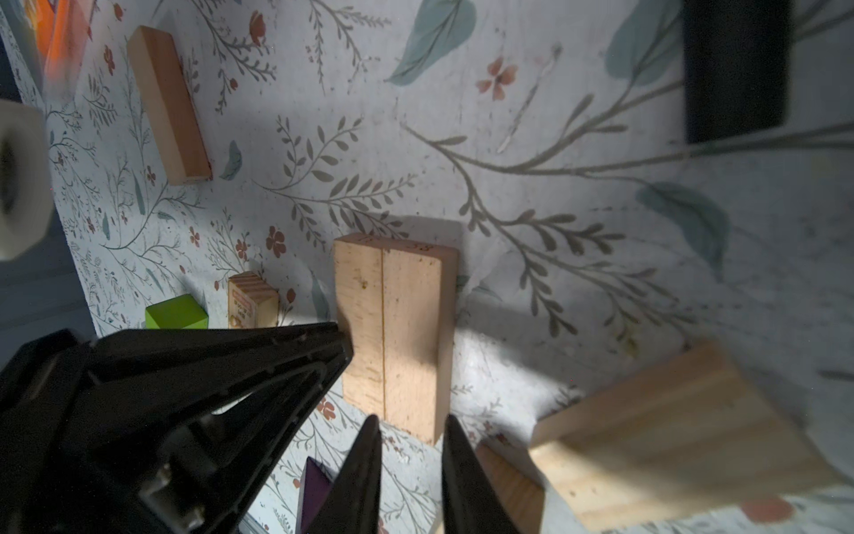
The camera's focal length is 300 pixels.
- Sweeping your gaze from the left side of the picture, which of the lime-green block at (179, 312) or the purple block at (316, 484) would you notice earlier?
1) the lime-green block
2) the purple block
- 1
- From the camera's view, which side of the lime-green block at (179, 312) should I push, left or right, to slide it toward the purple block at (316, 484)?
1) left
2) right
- 1
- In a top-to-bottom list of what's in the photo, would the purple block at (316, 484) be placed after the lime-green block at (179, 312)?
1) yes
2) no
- 1
